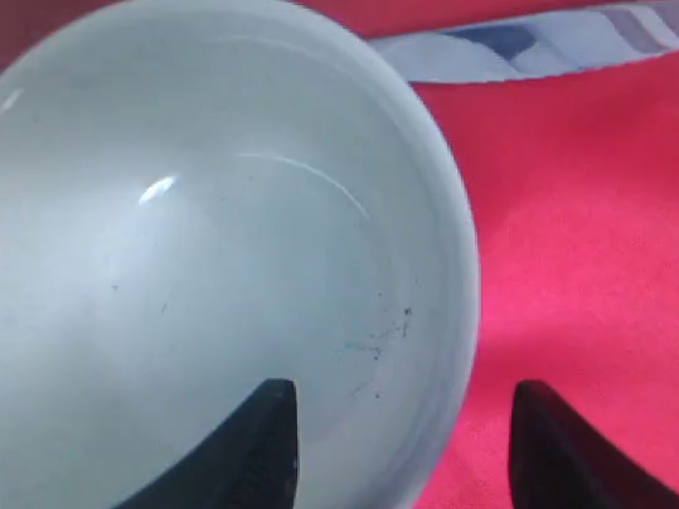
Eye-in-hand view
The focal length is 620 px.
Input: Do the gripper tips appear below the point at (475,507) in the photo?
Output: No.
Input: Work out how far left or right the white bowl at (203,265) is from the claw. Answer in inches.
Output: Best guess: 2.2 in to the left.
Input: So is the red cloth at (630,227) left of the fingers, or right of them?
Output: Right, I think.
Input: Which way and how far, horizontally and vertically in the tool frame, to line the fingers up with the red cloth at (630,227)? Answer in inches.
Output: Aligning the claw with the red cloth at (630,227) in the gripper's own frame takes 2.2 in to the right and 1.0 in up.
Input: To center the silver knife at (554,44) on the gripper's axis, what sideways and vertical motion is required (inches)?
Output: Go 1.6 in to the right and 2.7 in up.
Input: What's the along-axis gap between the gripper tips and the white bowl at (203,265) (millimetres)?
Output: 59 mm from the fingertips.
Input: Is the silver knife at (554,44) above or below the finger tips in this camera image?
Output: In the camera image, the silver knife at (554,44) is above the finger tips.
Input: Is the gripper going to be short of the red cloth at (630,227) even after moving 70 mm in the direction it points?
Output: No
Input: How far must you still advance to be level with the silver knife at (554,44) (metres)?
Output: About 0.072 m.
